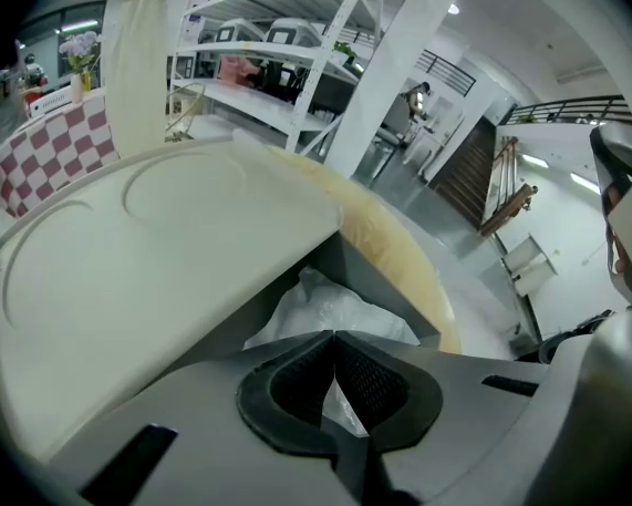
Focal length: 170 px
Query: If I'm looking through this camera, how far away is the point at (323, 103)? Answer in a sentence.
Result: The camera is separated from the point at (323, 103) by 3.7 ft.
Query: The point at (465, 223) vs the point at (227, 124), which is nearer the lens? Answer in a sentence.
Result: Measured from the camera, the closer of the point at (465, 223) and the point at (227, 124) is the point at (227, 124).
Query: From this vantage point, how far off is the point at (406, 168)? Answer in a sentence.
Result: Along the camera's viewing axis, the point at (406, 168) is 8.5 ft out.
